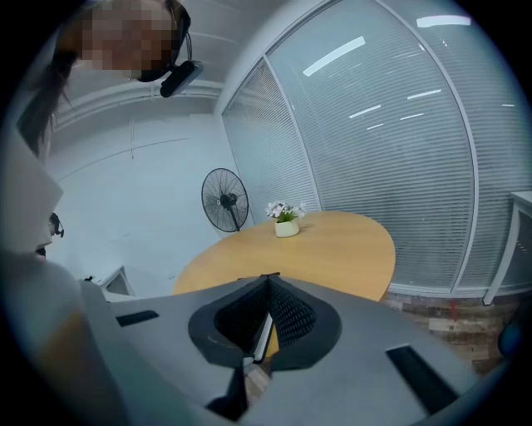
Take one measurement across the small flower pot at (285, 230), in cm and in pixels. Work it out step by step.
Real span ≈ 12.2 cm
Edges: (275, 231), (299, 226)
Span in pixels = √((299 − 275)² + (231 − 226)²) = 25 px
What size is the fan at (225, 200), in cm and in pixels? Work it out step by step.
Real span ≈ 74.9 cm
Edges: (225, 169), (225, 230)
Span in pixels = 230 − 169 = 61 px
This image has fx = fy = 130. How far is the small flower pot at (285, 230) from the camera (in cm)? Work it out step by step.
Distance from the camera = focal length × real span ÷ span in pixels = 130 × 12.2 ÷ 25 = 63.4 cm
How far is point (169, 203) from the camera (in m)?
1.35
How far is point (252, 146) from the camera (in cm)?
135.6
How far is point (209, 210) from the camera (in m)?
1.39
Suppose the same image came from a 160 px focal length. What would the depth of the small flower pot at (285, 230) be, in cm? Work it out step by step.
Distance from the camera = focal length × real span ÷ span in pixels = 160 × 12.2 ÷ 25 = 78.1 cm
